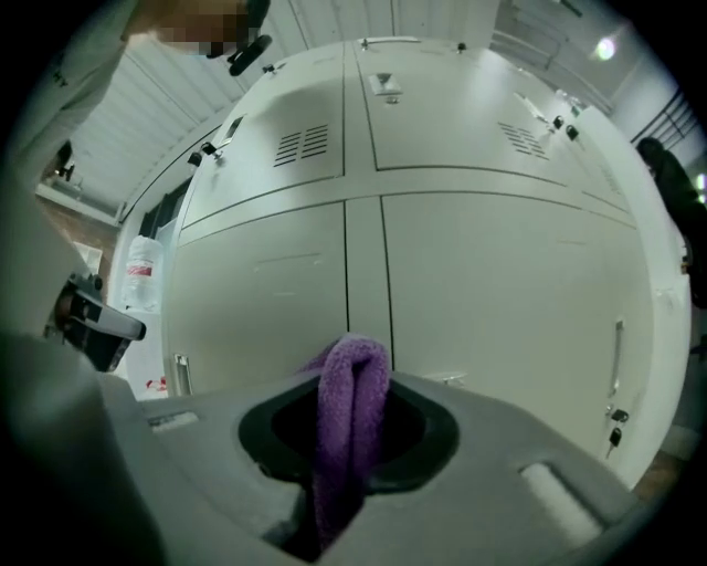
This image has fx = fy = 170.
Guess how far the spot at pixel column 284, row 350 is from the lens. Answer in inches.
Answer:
Roughly 4.9 inches.
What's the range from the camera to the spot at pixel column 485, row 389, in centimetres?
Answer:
9.5 centimetres from the camera.
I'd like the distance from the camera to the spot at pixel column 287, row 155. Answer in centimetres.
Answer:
Roughly 16.3 centimetres from the viewpoint.
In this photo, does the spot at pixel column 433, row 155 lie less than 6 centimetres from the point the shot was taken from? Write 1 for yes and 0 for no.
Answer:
0
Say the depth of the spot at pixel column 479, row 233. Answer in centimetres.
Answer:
That's 11.4 centimetres.
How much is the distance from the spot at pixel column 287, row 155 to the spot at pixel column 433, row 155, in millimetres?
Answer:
roughly 164 millimetres
